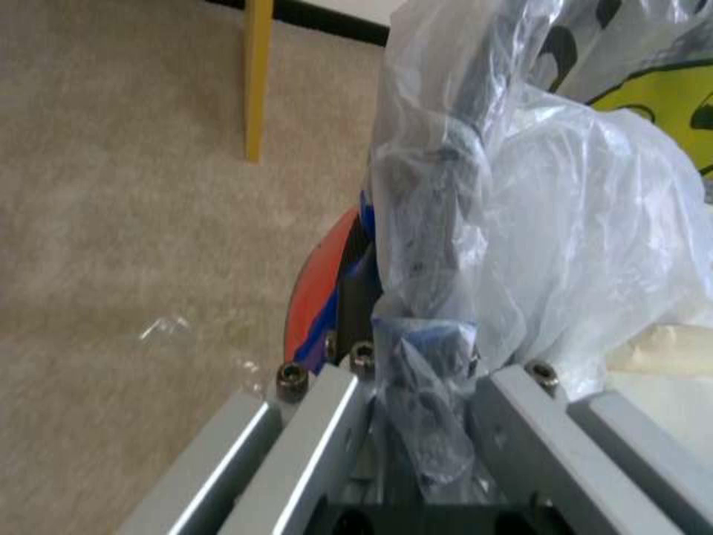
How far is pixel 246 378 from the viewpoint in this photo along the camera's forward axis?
508 millimetres

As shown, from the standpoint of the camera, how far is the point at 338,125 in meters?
0.848

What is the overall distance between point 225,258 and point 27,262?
25.2cm

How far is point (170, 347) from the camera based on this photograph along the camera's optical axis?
49.4 cm

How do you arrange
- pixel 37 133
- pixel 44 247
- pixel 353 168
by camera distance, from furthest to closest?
pixel 353 168, pixel 37 133, pixel 44 247

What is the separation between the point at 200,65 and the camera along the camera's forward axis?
2.587 ft

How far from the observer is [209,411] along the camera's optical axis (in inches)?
18.57

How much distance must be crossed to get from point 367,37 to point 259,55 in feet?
1.807

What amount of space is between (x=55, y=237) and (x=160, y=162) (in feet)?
0.598

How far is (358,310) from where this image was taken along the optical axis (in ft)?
0.382

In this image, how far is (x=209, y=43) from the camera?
32.91 inches

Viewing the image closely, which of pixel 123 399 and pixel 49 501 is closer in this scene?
pixel 49 501

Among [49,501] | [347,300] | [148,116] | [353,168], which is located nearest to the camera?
[347,300]

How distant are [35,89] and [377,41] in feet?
2.678

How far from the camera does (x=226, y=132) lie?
0.719m

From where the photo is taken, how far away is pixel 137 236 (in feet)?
1.816

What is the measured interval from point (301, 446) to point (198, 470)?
1.9cm

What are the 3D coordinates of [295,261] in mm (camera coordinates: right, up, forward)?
(-104, 6, 626)

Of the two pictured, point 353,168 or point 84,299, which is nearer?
point 84,299

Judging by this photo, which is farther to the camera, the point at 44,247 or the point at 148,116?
the point at 148,116

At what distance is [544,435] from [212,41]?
0.954 meters

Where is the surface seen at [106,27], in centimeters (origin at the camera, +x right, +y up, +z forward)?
(-51.7, 37.1, 74.6)

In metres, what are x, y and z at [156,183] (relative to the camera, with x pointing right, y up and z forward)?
(-0.337, 0.105, 0.610)
